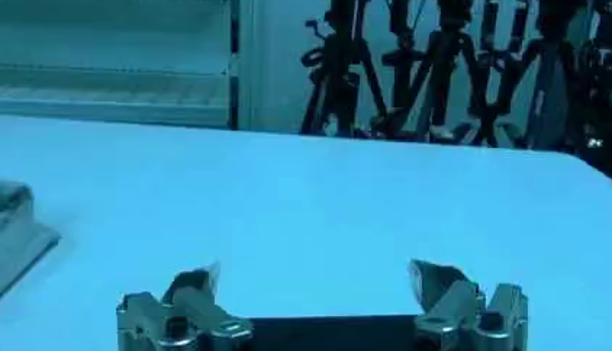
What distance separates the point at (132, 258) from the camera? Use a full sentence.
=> The range from the camera to the point at (132, 258) is 41.9 cm.
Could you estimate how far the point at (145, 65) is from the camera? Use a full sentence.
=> The point at (145, 65) lies at roughly 123.0 cm from the camera.
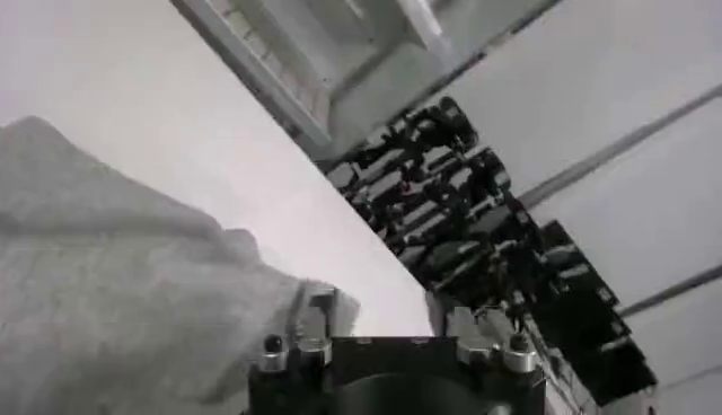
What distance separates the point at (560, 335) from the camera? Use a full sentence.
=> The range from the camera to the point at (560, 335) is 158.6 cm.
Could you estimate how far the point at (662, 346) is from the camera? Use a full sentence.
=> The point at (662, 346) lies at roughly 259.4 cm from the camera.
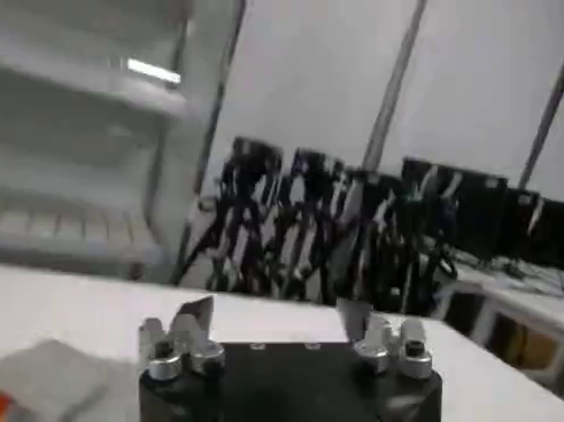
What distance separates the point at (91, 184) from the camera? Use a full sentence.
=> The range from the camera to the point at (91, 184) is 114.6 cm.
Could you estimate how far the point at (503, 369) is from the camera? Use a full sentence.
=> The point at (503, 369) lies at roughly 67.1 cm from the camera.
